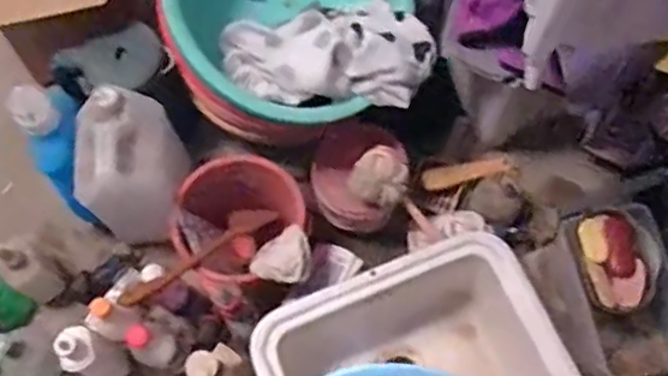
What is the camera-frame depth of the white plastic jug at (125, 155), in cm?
111.9
